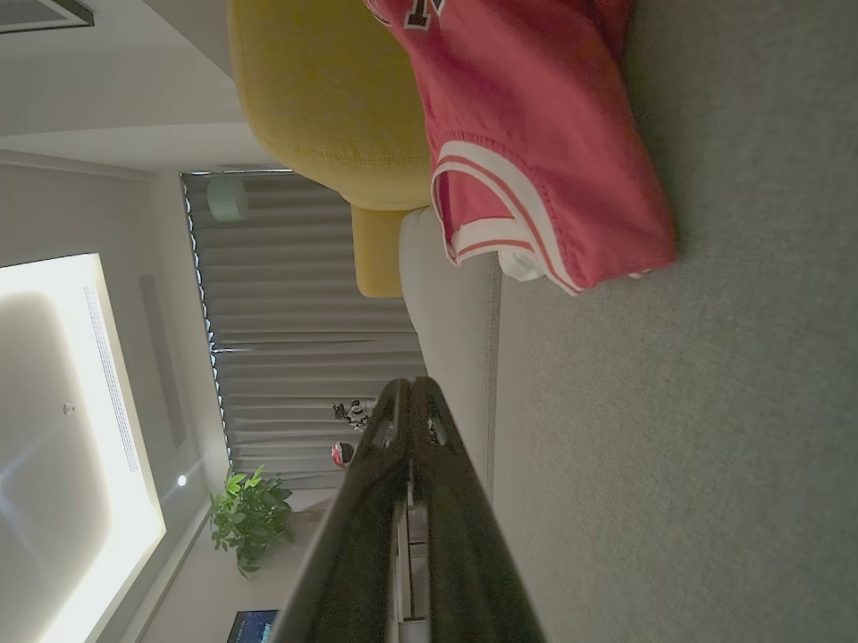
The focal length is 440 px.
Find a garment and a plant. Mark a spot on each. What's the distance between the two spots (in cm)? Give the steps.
Garment: at (547, 195), depth ≈ 19.7 cm
Plant: at (249, 507), depth ≈ 345.4 cm
Difference in the image plane ≈ 181.9 cm
Depth difference = 345.4 − 19.7 = 325.7 cm
Distance = √(difference in the image plane² + depth difference²) = √(181.9² + 325.7²) = 373.1 cm
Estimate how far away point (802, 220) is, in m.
0.120
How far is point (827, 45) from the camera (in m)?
0.108
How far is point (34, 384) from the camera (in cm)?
234.7
